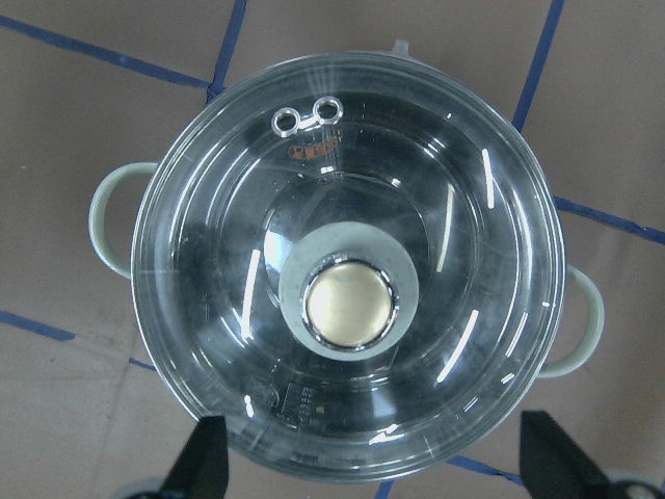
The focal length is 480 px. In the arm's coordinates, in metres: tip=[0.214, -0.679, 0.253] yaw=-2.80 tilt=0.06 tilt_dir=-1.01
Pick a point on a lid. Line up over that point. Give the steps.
Lid: at (347, 255)
Where the gripper would land: (353, 301)
Offset right in the image ≈ -0.006 m
Offset up in the image ≈ 0.053 m
Image right, in the arm's axes = (cos(yaw), sin(yaw)) = (cos(-2.80), sin(-2.80)) = (-0.942, -0.335)
Image up, in the arm's axes = (-sin(yaw), cos(yaw)) = (0.335, -0.942)
Move = offset right × image right + offset up × image up = -0.006 × (-0.942, -0.335) + 0.053 × (0.335, -0.942) = (0.023, -0.048) m
Goal = tip + move = (0.214, -0.679) + (0.023, -0.048) = (0.237, -0.727) m
Distance to move = √(0.023² + (-0.048)²) = 0.053 m
Lined up before the move (within 0.02 m)? 0.053 ≥ 0.02, so no
